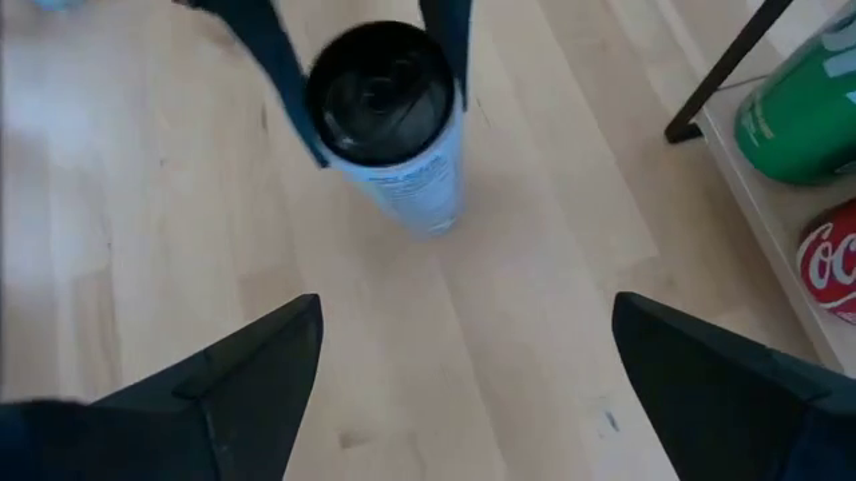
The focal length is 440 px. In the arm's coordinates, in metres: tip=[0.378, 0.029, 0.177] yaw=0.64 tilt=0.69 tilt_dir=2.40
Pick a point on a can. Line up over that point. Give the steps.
Can: pixel (388, 127)
Spot straight below the gripper: (486, 353)
Offset right in the picture ≈ -0.028 m
Offset up in the picture ≈ 0.070 m
Picture right, in the arm's axes = (cos(yaw), sin(yaw)) = (cos(0.64), sin(0.64)) = (0.802, 0.597)
Picture up, in the arm's axes = (-sin(yaw), cos(yaw)) = (-0.597, 0.802)
Move = offset right × picture right + offset up × picture up = -0.028 × (0.802, 0.597) + 0.070 × (-0.597, 0.802) = (-0.064, 0.039) m
Goal = tip + move = (0.378, 0.029) + (-0.064, 0.039) = (0.314, 0.068) m
Length of the move = √((-0.064)² + 0.039²) = 0.075 m
Lined up before the move (within 0.02 m)? 0.075 ≥ 0.02, so no
